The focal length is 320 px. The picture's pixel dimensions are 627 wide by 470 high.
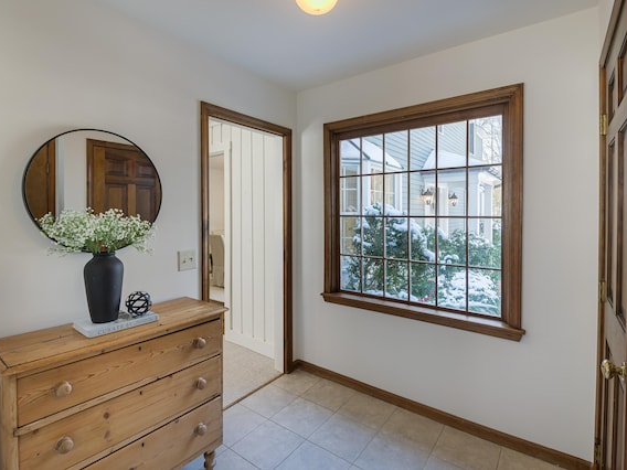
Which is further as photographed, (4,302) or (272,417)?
(272,417)

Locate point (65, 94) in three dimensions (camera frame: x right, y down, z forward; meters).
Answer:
(-1.20, -0.68, 1.59)

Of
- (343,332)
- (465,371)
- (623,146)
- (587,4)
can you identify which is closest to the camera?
(623,146)

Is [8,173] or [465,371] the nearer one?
[8,173]

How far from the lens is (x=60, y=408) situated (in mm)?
1245

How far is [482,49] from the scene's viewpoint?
1.96m

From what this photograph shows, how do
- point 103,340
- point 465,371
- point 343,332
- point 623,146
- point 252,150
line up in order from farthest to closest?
point 252,150 > point 343,332 > point 465,371 > point 103,340 > point 623,146

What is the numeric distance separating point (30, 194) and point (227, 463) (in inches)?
67.6

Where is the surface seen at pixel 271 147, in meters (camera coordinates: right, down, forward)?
(-0.39, -0.82, 3.00)

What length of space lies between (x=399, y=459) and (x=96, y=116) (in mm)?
2527

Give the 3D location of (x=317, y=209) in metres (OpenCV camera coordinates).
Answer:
(0.04, -0.23, 2.78)

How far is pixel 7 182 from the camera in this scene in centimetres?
143

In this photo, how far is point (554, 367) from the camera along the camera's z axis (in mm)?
1788

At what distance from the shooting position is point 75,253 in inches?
64.4

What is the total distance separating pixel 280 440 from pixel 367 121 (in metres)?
2.30

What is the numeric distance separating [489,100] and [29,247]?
2.59 meters

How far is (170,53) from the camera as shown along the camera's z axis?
6.53 ft

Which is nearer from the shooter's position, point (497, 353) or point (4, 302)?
point (4, 302)

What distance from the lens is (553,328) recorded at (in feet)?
5.88

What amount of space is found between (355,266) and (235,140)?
6.10 ft

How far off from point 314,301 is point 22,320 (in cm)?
191

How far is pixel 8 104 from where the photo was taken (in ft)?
4.67

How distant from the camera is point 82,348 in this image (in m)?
1.29
